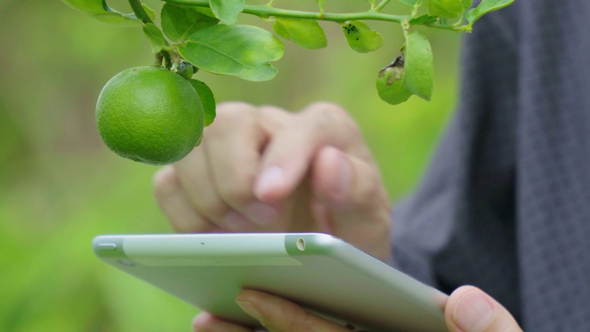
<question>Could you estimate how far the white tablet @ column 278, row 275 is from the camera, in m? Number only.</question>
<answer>0.478</answer>
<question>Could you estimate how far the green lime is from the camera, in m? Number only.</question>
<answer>0.366</answer>
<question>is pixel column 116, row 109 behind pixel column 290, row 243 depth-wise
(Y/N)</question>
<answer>N</answer>
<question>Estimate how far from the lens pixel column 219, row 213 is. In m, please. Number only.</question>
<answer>0.667</answer>
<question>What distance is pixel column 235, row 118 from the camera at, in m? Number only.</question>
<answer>0.666</answer>
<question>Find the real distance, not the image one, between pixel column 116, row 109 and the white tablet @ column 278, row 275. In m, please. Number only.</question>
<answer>0.153</answer>
